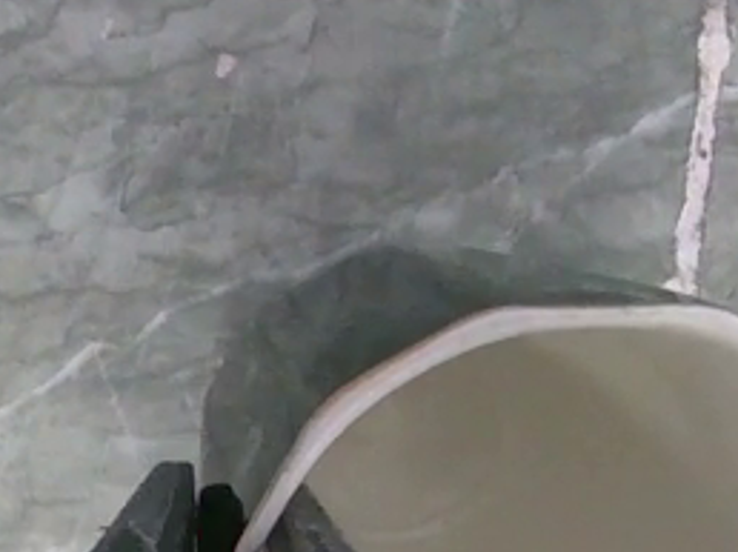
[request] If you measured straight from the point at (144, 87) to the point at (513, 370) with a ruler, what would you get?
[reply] 8.9 centimetres
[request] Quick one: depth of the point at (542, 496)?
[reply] 18.1 centimetres
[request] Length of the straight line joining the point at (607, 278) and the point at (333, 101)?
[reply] 6.6 centimetres
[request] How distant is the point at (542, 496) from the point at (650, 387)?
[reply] 3.6 centimetres
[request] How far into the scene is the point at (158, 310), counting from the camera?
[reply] 22.2 centimetres
